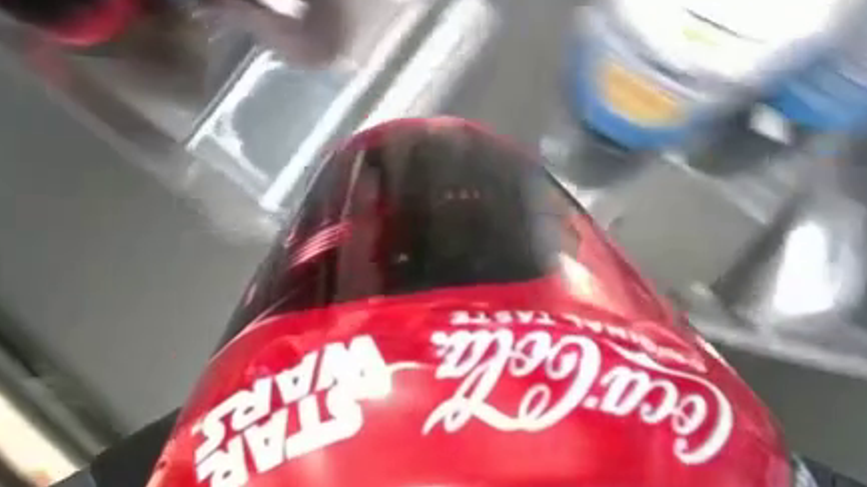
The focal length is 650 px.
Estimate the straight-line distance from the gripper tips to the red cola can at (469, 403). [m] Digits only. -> 0.05
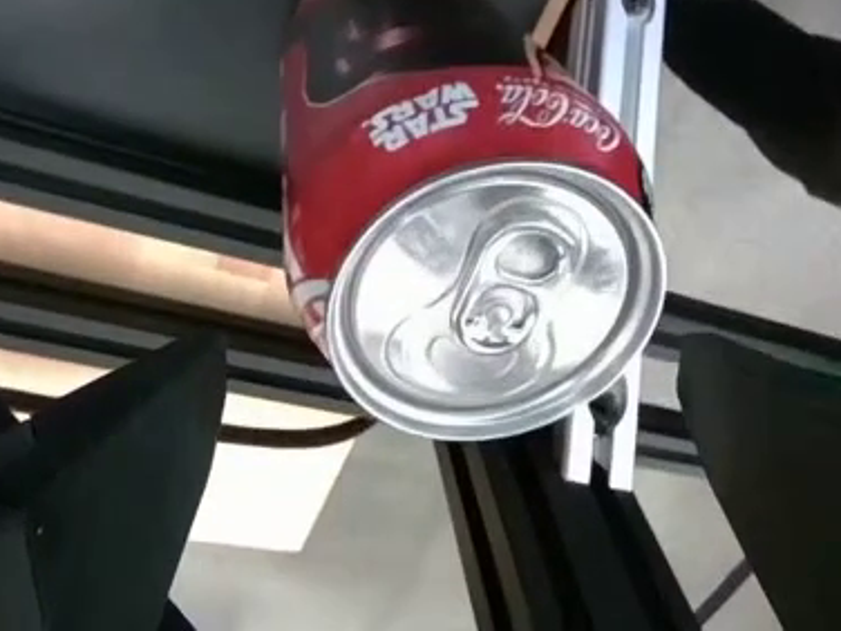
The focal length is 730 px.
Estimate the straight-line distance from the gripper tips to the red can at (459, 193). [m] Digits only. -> 0.03
